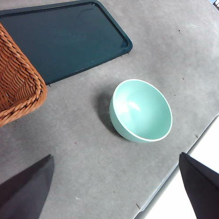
The sideways and vertical offset from the gripper's axis to the tray @ (60, 38) is 11.5 cm to the left and 5.9 cm up.
Taken left-right from the claw, the bowl @ (141, 111) is located 4.8 cm to the right.
In the gripper's forward direction, the gap from the tips to the tray @ (60, 38) measures 32.9 cm.
